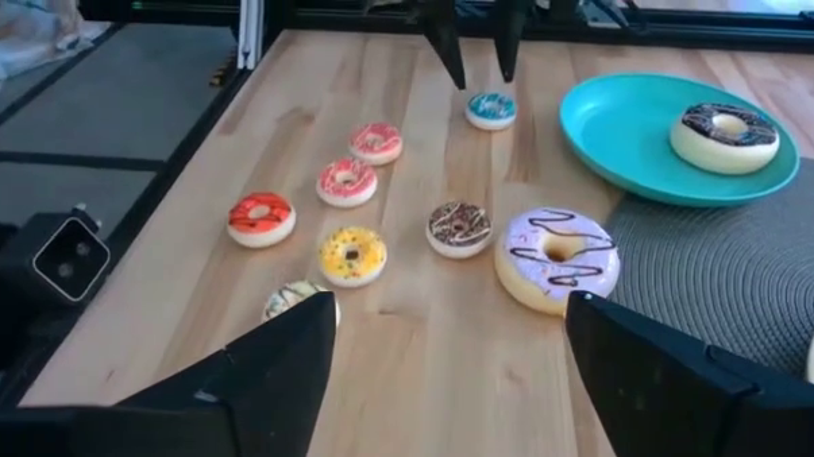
whats the distance to the teal plate at x=621, y=108 from the gripper fingers
Round it. Say it as you would aloud.
Answer: Forty-two centimetres
whats the distance to the yellow donut at x=351, y=248 from the gripper fingers
Round it. Say it as you would aloud.
Answer: Twenty-one centimetres
whats the distance to the lilac donut at x=555, y=254 from the gripper fingers
Round it. Say it as you would aloud.
Answer: Twenty-two centimetres
